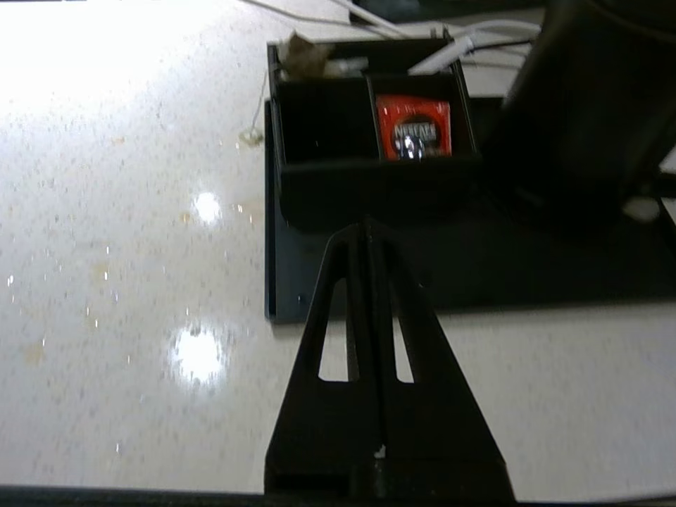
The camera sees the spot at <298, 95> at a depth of 0.372 metres.
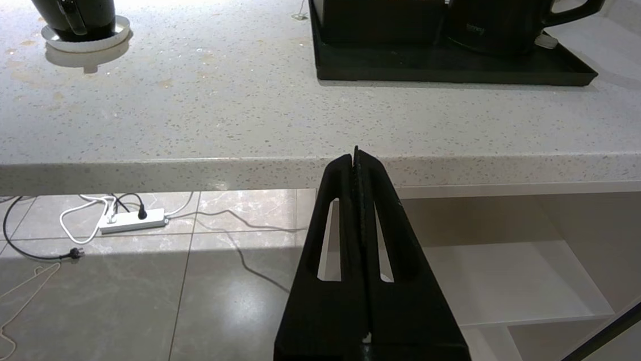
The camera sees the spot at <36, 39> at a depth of 0.467 metres.
